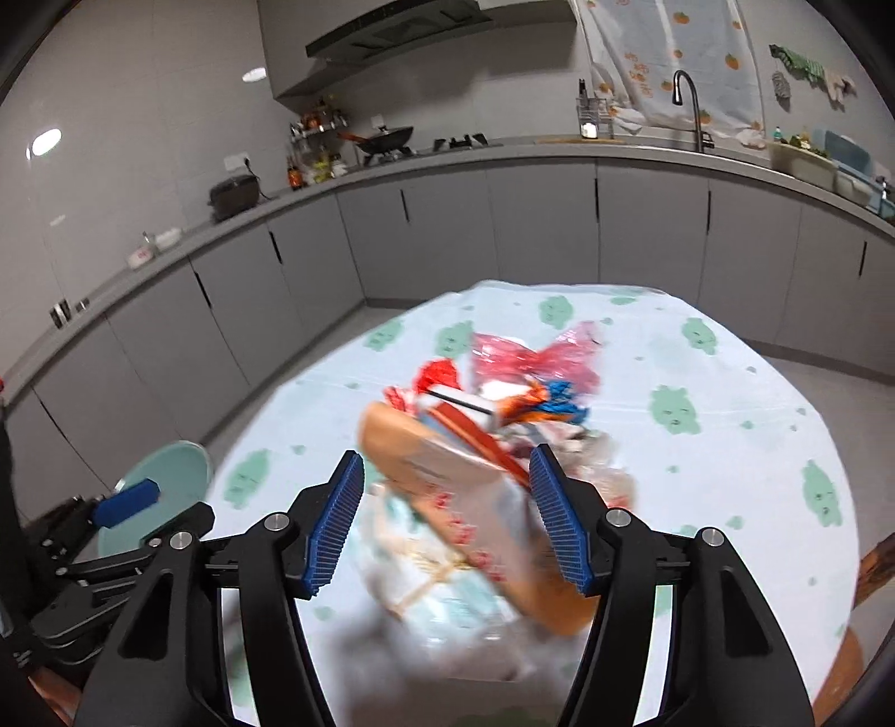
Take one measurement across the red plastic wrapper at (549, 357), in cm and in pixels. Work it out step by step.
True size ≈ 10.3 cm
Edge pixels: (472, 359), (594, 357)
Apparent size = √((594 - 472)² + (359 - 357)²) = 122 px
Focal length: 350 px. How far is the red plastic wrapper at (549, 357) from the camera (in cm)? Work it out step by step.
Depth = focal length × true size / apparent size = 350 × 10.3 / 122 = 29.5 cm
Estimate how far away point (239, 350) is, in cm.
125.2
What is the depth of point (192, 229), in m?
1.34
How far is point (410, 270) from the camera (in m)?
1.63
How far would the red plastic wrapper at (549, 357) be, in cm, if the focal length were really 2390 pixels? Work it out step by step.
Depth = focal length × true size / apparent size = 2390 × 10.3 / 122 = 201.8 cm
